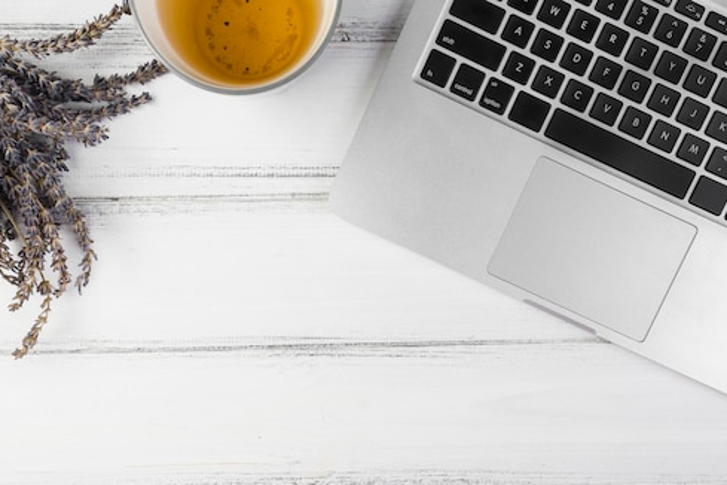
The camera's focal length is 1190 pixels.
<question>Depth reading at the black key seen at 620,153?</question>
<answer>718 mm</answer>
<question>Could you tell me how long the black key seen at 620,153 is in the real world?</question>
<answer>92 mm</answer>
